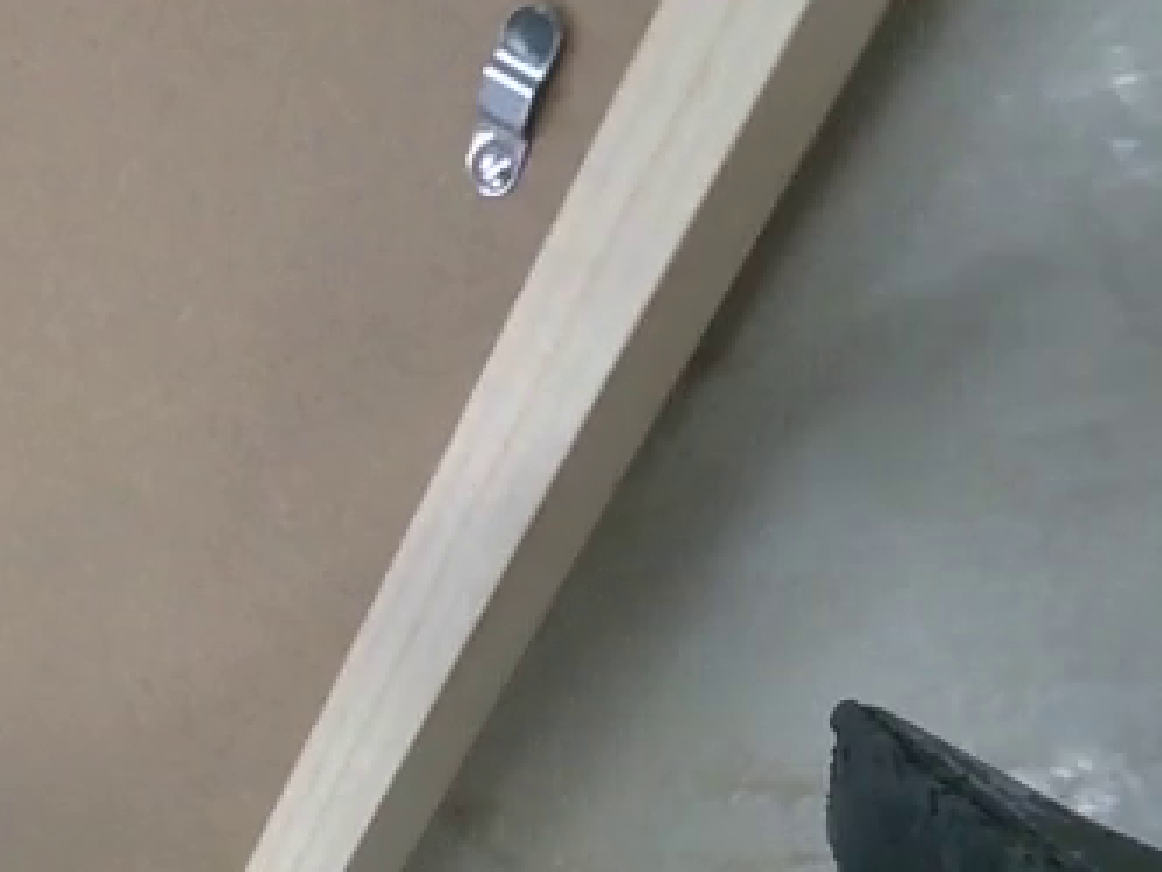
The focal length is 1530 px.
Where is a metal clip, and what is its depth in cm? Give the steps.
Location: (530, 40)
Endpoints: (480, 194), (540, 3)
Apparent size = sqrt((540 - 480)^2 + (194 - 3)^2) = 200 px
Actual size: about 2.6 cm
Distance = focal length * actual size / apparent size = 1530 * 2.6 / 200 = 19.9 cm
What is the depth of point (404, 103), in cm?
21.1
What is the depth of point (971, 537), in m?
0.20
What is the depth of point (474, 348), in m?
0.21
